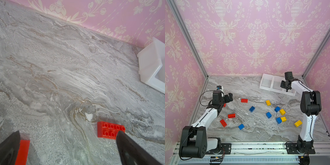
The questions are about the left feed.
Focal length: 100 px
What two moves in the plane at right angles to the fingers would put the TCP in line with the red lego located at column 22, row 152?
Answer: 0.075 m left, 0.089 m down.
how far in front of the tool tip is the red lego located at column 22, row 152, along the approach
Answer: Approximately 0.038 m.
